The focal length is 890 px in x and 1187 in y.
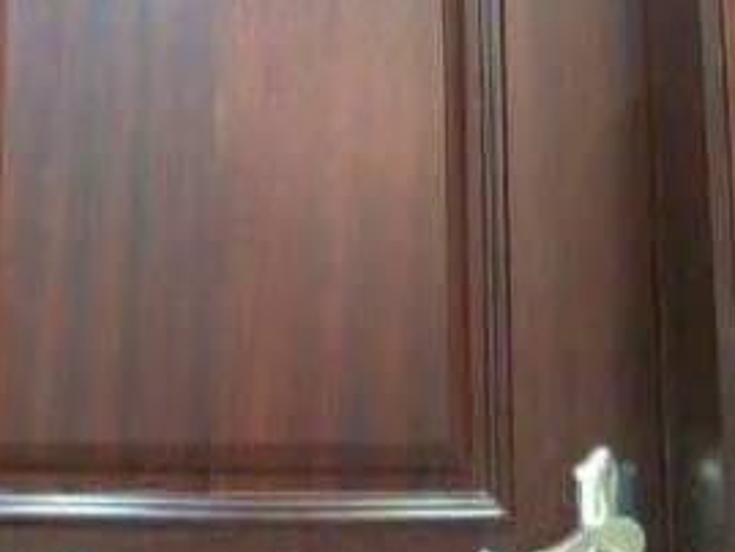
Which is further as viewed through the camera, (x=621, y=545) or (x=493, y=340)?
(x=493, y=340)

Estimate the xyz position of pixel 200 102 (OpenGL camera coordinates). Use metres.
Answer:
(-0.131, 0.103, -0.685)

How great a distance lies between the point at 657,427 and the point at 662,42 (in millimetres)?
215

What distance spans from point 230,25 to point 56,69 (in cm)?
14.2

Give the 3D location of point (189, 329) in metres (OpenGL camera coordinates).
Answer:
(-0.135, -0.030, -0.665)

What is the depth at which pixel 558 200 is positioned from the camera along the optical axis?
691 mm

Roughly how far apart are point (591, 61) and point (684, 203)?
0.375ft

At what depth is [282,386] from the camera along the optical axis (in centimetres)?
66.5

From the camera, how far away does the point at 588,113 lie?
69.9cm

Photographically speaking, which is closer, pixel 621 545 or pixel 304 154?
pixel 621 545

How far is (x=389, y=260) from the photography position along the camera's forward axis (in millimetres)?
680

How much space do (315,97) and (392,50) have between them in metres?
0.07

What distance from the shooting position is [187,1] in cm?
69.3

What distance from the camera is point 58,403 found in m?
0.65

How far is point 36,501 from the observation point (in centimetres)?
64.3

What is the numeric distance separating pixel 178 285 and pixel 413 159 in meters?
0.20

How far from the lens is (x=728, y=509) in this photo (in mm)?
589

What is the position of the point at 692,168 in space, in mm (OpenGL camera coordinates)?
(224, 56, -637)

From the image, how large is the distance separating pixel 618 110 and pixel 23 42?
46.9 cm

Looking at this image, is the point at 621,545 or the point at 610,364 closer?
the point at 621,545

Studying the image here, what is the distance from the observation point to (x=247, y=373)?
66.4cm
